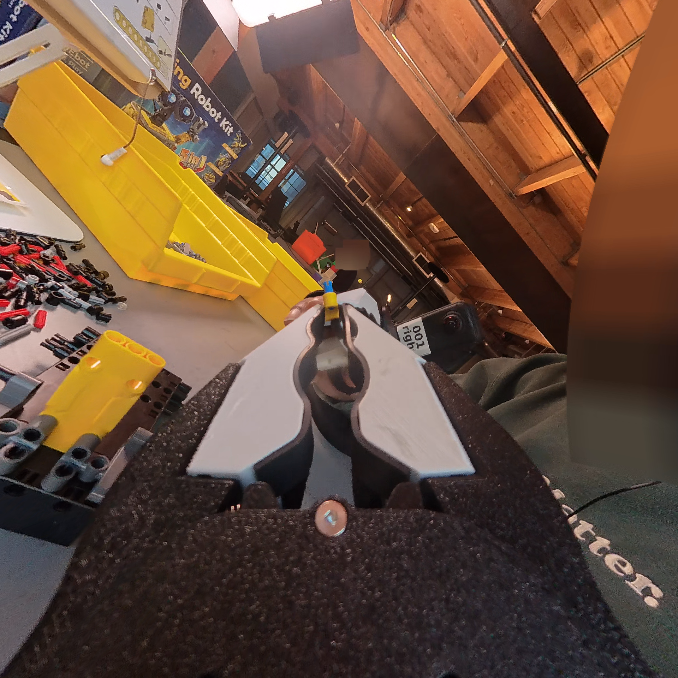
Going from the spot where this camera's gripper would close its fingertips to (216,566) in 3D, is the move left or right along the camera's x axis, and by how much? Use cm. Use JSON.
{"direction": "left", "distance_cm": 2.0}

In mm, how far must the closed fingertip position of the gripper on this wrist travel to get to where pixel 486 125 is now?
4625

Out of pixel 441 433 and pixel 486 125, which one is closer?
pixel 441 433

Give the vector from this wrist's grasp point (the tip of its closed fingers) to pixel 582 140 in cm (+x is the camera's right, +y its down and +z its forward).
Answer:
(200.1, -161.7, 218.8)

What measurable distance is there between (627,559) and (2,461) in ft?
1.04

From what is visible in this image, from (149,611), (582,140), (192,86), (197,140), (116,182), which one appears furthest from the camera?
(582,140)

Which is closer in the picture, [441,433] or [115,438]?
[441,433]

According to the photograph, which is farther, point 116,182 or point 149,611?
point 116,182

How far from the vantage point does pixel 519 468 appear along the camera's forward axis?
0.07 m

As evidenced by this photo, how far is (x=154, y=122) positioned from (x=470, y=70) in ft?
13.31

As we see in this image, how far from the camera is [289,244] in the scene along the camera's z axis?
14.780 feet

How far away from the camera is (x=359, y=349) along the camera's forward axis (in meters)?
0.10

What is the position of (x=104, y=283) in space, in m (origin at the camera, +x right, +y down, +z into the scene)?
(-0.209, -0.050, 0.254)

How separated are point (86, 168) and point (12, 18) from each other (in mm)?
200

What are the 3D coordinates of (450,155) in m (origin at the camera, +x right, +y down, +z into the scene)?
(1.471, -2.425, 3.767)

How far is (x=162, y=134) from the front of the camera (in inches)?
18.67

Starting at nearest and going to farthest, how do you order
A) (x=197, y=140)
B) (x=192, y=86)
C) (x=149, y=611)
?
(x=149, y=611), (x=192, y=86), (x=197, y=140)

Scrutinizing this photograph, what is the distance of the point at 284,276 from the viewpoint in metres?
0.50

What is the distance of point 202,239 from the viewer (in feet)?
1.61

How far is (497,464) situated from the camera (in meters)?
0.07

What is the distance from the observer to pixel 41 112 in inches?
12.38

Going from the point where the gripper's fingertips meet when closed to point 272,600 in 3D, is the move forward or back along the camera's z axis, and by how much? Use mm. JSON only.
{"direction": "back", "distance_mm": 110}

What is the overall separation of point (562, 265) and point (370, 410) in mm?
4997

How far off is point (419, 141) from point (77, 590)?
474.6 centimetres

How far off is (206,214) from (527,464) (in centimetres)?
56.4

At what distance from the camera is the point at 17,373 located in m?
0.11

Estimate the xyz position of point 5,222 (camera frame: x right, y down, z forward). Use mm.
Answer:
(-260, -91, 222)
